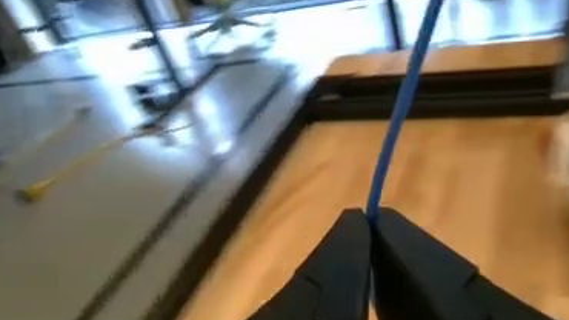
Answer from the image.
From the viewpoint of this photo, the spot at [154, 43] is 9 feet away.
Measured from the camera, the spot at [260, 97] is 9 feet away.
Checking the spot at [392, 3] against the spot at [548, 196], the one with less depth is the spot at [548, 196].
The Euclidean distance from the spot at [5, 176] to the spot at [260, 97] measures 5 feet.
The spot at [186, 239] appears at a camera distance of 6 feet.
The distance from the camera to the spot at [5, 176] is 9 feet.
In the real scene, the spot at [394, 88] and the spot at [392, 3] are separated by 5 feet, point to point.
Measured point to point, the spot at [186, 239] and the spot at [154, 43] are 5 feet apart.
